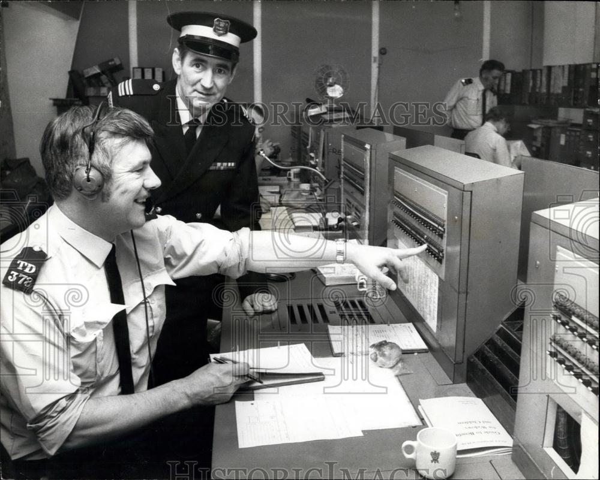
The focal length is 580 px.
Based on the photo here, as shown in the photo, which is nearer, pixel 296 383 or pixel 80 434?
pixel 80 434

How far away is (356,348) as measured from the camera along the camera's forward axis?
175cm

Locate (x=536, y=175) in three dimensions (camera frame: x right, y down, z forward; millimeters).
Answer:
(697, -190, 1721)

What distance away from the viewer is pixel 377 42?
7.26 m

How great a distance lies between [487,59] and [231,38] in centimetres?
582

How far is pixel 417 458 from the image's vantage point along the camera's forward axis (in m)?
1.17

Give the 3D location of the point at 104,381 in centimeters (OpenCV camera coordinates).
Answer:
(-50, 36, 149)

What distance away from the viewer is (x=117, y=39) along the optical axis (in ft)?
22.2

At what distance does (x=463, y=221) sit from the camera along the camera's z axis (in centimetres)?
144

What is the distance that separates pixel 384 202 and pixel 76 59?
18.0 ft

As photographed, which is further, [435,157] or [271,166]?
[271,166]

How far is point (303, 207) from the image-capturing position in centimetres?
385

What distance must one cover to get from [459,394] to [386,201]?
1.11m

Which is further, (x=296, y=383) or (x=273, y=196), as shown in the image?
(x=273, y=196)

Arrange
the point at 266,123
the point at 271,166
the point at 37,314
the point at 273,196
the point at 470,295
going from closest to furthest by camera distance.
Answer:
the point at 37,314 → the point at 470,295 → the point at 273,196 → the point at 271,166 → the point at 266,123

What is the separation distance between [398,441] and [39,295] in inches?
33.5

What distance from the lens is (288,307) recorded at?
83.4 inches

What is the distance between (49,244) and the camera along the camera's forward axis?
138 centimetres

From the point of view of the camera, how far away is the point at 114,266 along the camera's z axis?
4.96 feet

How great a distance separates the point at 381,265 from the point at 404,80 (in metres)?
6.10

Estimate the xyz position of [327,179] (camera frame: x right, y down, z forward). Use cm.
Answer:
(17, -37, 359)

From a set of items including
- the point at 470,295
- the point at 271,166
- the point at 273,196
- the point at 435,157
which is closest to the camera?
the point at 470,295

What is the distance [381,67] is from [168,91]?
5344mm
